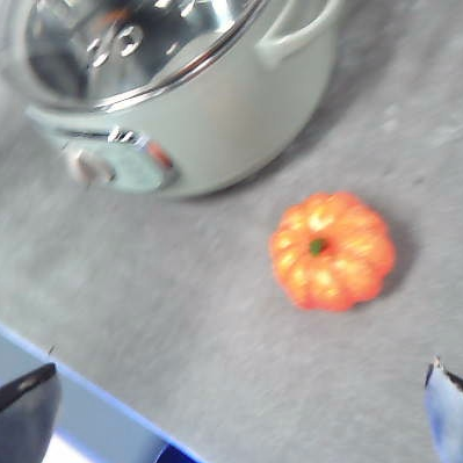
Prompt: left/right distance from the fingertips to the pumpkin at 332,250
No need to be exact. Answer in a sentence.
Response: To be in line with the pumpkin at 332,250, the fingertips should slide 0.06 m to the right.

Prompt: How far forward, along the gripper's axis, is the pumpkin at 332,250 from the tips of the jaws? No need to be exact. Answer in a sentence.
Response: Looking down the gripper's axis, the fingertips are behind the pumpkin at 332,250 by 0.20 m.

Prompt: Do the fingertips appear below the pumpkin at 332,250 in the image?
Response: Yes.

